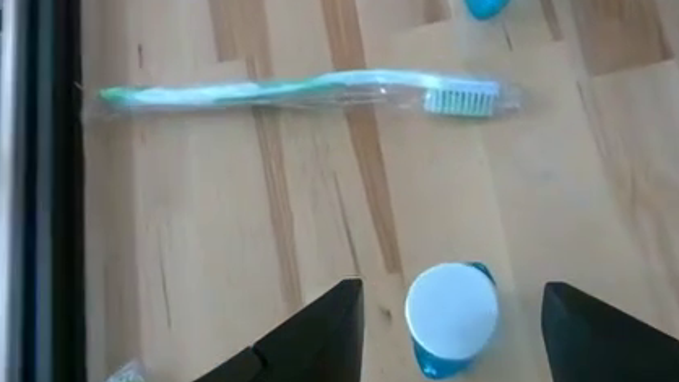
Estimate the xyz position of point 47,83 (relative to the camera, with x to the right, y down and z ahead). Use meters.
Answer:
(-0.134, -0.049, 0.266)

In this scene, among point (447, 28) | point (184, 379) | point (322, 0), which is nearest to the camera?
point (184, 379)

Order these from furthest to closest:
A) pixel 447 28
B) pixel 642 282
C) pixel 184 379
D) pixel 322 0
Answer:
1. pixel 322 0
2. pixel 447 28
3. pixel 184 379
4. pixel 642 282

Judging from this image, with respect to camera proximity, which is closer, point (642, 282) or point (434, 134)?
point (642, 282)

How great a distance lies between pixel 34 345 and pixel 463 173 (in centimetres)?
18.6

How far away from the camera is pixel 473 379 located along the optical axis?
7.66 inches

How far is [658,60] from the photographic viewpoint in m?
0.214

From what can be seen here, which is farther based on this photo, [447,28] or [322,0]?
[322,0]

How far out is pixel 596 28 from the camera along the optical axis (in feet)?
0.742

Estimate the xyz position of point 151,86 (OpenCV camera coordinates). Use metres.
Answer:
(-0.087, -0.049, 0.266)

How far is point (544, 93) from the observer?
0.223m

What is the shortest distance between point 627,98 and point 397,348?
0.144 metres

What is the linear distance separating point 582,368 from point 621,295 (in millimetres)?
129

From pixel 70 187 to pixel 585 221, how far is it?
229mm

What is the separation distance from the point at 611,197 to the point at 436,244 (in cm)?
7.5

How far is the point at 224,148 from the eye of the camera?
25.2 centimetres

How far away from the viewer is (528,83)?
0.226 meters

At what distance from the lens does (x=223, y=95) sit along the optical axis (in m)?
0.251

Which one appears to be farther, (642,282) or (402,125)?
(402,125)

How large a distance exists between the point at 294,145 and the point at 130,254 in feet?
0.287

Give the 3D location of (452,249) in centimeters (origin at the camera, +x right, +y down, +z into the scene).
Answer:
(4.7, 2.4, 21.2)

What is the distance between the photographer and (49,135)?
10.11 inches

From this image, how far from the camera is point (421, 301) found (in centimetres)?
12.3
